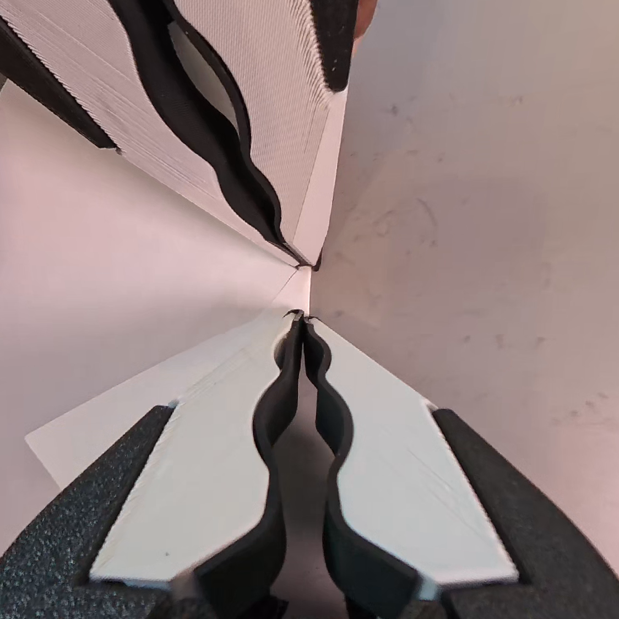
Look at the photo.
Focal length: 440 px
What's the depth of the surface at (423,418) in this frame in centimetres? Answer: Relative to the camera, the surface at (423,418) sits at a depth of 9.2 cm.
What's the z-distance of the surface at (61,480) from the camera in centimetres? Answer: From the lens, the surface at (61,480) is about 15.8 cm away.
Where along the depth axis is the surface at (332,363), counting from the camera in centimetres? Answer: The surface at (332,363) sits 11.2 cm from the camera.
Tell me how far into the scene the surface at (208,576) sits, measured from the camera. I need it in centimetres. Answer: The surface at (208,576) lies at roughly 5.9 cm from the camera.
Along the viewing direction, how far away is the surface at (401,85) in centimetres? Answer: In camera coordinates, the surface at (401,85) has a depth of 16.6 cm.
